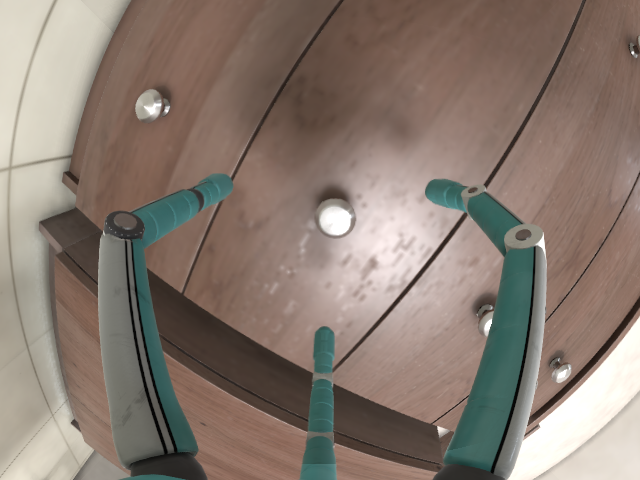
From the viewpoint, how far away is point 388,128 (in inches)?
8.99

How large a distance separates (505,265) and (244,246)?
247mm

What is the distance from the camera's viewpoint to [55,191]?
30.9 cm

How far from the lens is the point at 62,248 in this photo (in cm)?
30.1

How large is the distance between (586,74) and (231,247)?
1.421 feet

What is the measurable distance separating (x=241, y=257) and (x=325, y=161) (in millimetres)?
129

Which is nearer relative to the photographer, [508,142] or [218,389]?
[508,142]

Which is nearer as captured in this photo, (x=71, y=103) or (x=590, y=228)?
(x=590, y=228)

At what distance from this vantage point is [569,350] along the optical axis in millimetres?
276

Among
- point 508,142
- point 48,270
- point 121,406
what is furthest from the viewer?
point 48,270

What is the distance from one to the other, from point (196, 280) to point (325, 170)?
190mm

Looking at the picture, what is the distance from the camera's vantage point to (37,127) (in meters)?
0.219

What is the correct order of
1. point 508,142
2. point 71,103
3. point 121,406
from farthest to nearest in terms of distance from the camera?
1. point 71,103
2. point 508,142
3. point 121,406

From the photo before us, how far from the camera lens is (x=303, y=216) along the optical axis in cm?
26.4

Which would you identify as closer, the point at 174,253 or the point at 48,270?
the point at 174,253

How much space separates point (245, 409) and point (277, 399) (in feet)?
0.150

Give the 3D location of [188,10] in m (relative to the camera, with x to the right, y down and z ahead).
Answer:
(-0.136, -0.238, 0.206)

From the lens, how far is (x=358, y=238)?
26.4cm

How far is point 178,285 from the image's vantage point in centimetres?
31.0

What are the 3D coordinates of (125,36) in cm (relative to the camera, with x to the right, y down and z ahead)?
(-25.6, -26.8, 24.6)

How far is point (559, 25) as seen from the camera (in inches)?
6.27

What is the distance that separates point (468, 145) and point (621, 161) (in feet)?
0.734

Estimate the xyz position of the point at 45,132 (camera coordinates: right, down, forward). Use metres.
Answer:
(-0.369, -0.145, 0.237)
